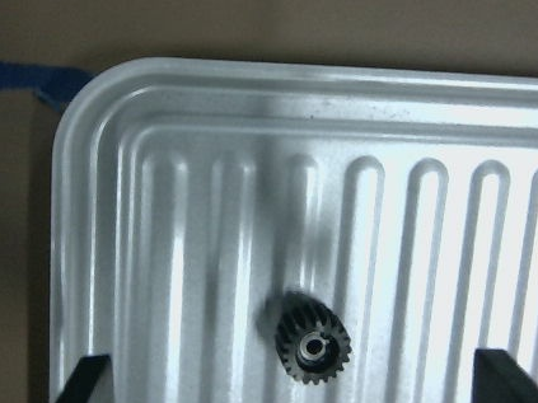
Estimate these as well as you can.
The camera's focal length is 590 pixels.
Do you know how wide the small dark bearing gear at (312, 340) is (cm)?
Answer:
~2.1 cm
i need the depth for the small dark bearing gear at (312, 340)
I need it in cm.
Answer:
~17.8 cm
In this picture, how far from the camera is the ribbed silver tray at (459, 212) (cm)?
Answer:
~18.5 cm
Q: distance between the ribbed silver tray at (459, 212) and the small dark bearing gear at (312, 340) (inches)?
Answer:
~2.4 in
